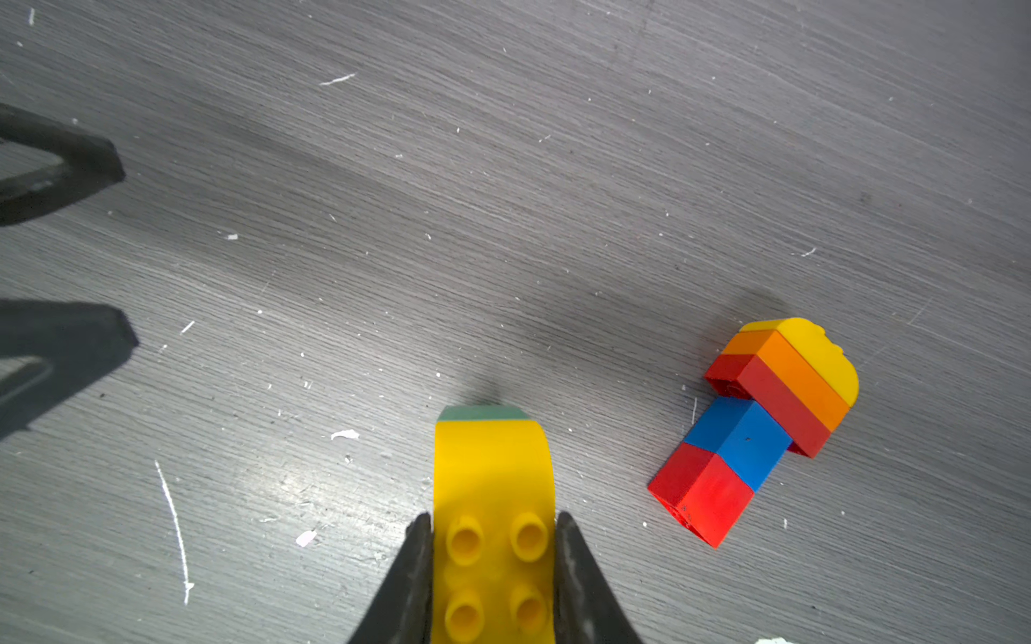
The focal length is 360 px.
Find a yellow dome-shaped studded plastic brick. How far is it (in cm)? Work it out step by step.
Pixel: (825, 356)
Opposite edges: (768, 320), (858, 382)
Size in the image = sqrt((858 - 768)^2 + (382 - 320)^2) = 109 px
Physical size ≈ 6.1 cm
Distance from the camera = focal length * physical size / size in the image = 360 * 6.1 / 109 = 20.1 cm
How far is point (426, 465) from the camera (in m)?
0.221
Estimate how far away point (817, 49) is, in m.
0.262
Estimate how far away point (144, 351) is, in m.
0.214
